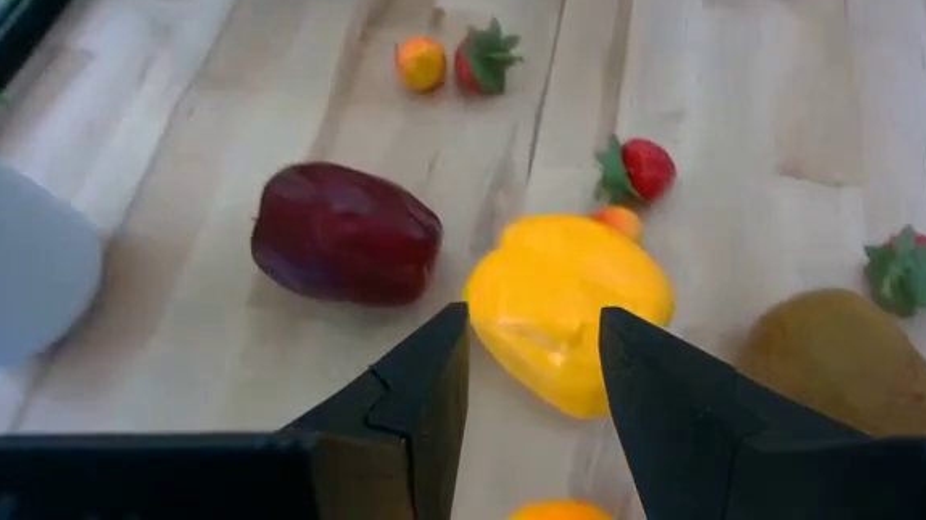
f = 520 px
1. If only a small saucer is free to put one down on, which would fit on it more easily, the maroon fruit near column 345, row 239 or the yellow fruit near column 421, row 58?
the yellow fruit
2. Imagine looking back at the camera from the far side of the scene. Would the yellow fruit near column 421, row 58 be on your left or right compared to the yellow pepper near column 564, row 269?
right
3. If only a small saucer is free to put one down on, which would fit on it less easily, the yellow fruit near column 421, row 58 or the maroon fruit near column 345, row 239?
the maroon fruit
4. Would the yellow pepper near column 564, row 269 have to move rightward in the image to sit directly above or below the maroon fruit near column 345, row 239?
no
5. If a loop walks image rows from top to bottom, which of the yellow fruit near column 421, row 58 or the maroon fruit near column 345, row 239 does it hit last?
the maroon fruit
